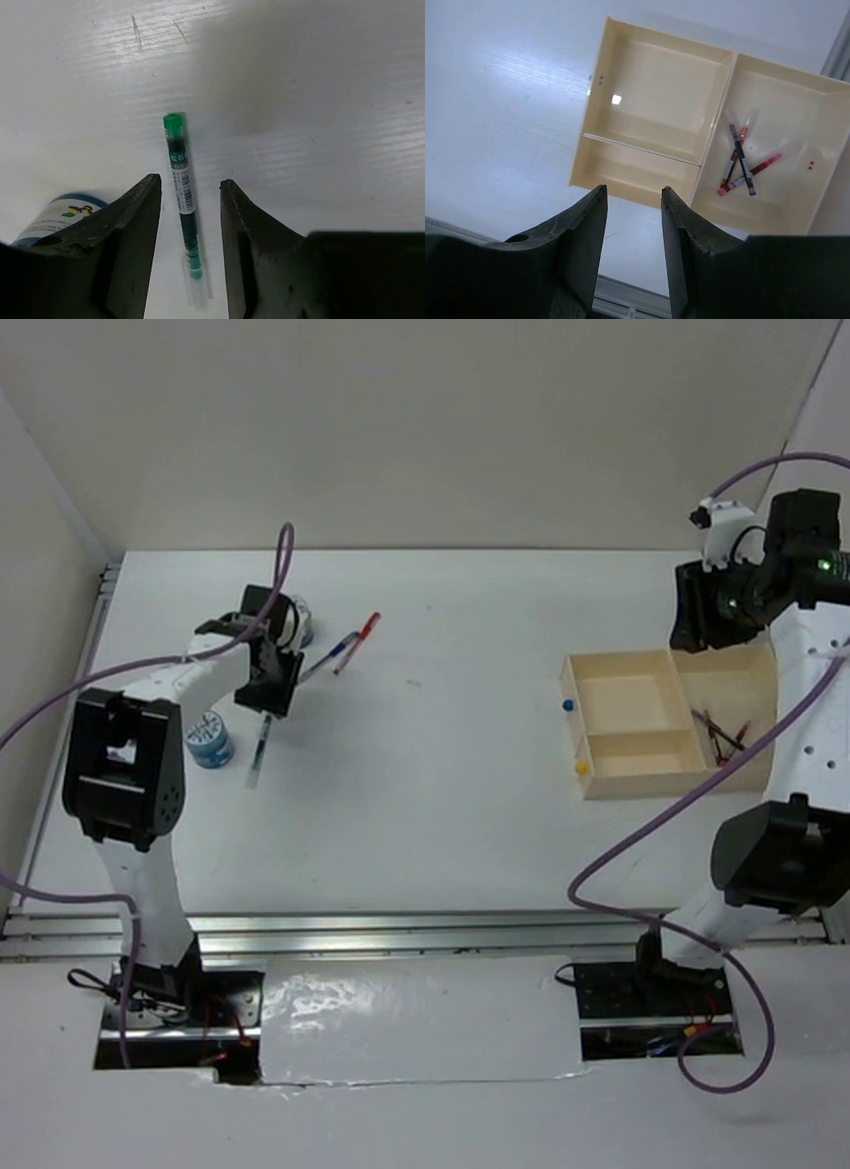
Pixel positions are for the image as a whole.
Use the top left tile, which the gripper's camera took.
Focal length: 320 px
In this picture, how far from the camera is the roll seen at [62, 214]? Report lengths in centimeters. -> Maybe 18.5 centimeters.
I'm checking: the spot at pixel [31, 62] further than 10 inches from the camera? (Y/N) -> N
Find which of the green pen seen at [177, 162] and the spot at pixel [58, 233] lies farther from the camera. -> The green pen seen at [177, 162] is the more distant one.
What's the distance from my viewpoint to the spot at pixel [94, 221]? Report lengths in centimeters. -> Around 9.0 centimeters.
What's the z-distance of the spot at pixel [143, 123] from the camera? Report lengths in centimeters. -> 17.4 centimeters, roughly.
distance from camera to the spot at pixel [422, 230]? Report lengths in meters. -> About 0.186 meters.
